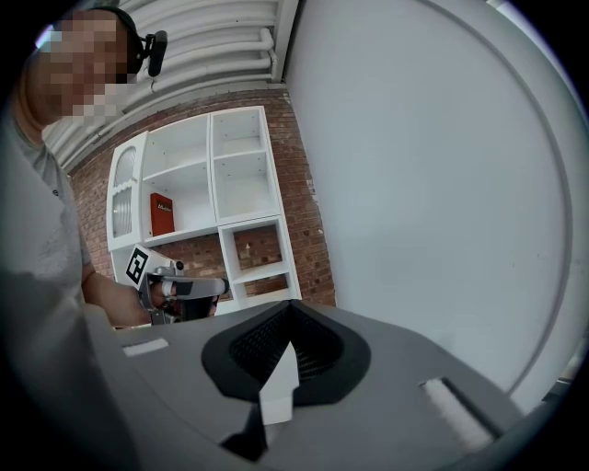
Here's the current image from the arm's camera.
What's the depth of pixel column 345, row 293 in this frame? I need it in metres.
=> ~0.826m
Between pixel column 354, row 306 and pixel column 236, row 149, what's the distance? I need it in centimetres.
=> ~124.8cm
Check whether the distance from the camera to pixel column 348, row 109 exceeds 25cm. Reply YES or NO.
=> YES
